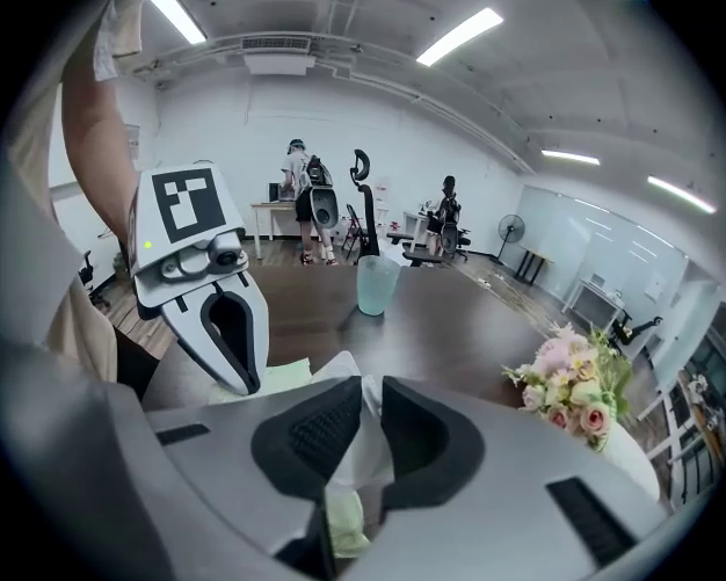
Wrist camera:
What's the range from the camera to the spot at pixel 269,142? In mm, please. That's 2211 millimeters.
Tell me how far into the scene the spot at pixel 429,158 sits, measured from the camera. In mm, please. Roughly 2907 millimeters.
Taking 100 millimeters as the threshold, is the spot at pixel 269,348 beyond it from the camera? yes
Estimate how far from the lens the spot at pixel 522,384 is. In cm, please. Its depth is about 20.9 centimeters.
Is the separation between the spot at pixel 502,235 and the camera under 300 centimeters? no
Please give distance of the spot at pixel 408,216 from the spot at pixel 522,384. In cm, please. About 371.1 centimeters apart.
